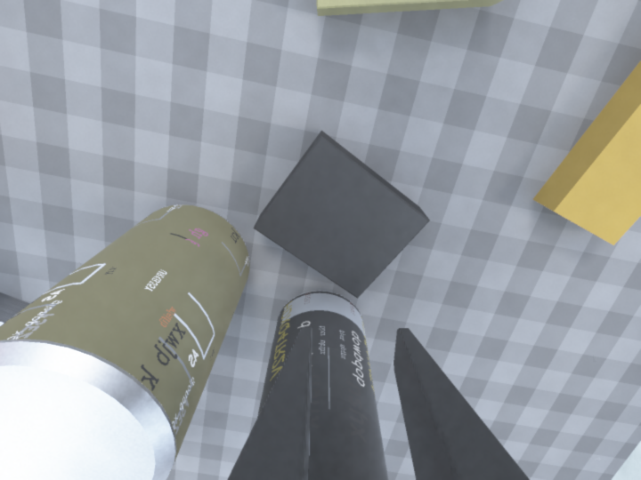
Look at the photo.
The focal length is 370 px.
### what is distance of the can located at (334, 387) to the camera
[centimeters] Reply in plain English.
The distance from the camera to the can located at (334, 387) is 14.9 cm.

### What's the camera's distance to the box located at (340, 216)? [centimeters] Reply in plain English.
Looking through the camera, the box located at (340, 216) is about 17.9 cm away.

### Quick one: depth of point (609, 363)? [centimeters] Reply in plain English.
Point (609, 363) is at a depth of 24.0 cm.

